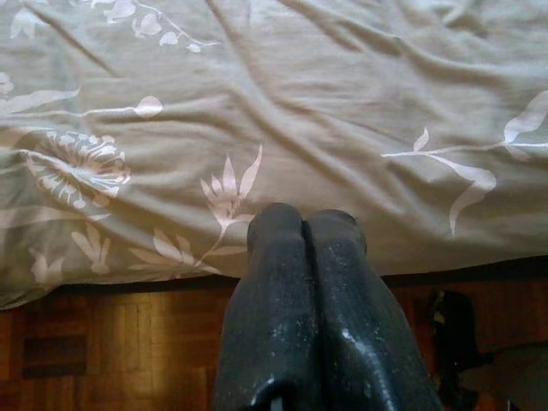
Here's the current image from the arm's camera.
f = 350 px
the spot at (63, 272) distance from viewpoint: 30 cm
nearest pick (the spot at (420, 310), the spot at (299, 32)): The spot at (299, 32)
the spot at (159, 300) distance from lens: 73 cm
closer: the spot at (311, 282) or the spot at (74, 23): The spot at (311, 282)
range the spot at (311, 282) to the spot at (74, 23): 34 cm
